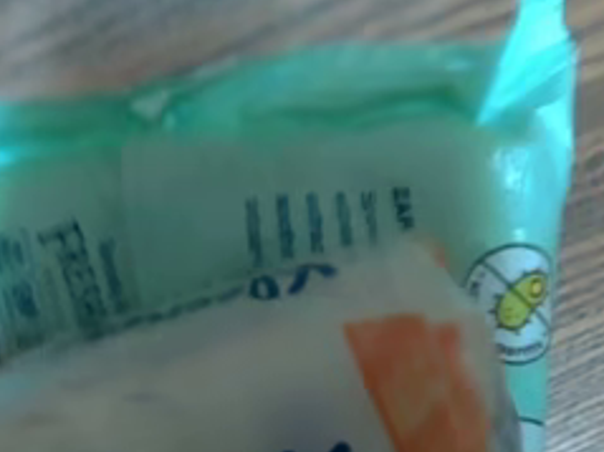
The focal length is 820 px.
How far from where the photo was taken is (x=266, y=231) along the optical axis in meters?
0.19

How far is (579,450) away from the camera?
21.3 centimetres

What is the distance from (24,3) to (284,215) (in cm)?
7.1

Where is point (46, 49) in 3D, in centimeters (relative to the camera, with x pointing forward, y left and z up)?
(18.3, 5.4, 3.8)

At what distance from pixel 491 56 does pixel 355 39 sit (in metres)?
0.03

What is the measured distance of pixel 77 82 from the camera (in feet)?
0.61

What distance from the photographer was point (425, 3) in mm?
188

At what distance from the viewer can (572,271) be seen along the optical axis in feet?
0.67

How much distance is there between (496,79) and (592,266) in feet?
0.18

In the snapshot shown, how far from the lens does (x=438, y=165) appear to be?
7.43 inches

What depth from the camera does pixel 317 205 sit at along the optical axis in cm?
19.0

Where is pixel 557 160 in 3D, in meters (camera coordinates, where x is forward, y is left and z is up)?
(0.197, -0.062, 0.016)

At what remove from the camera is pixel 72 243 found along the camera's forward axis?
7.16 inches

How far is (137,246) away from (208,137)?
2.9 centimetres

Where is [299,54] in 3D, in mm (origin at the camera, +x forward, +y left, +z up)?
(188, 0, 38)

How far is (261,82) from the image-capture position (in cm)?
18.9

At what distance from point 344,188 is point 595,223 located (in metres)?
0.07
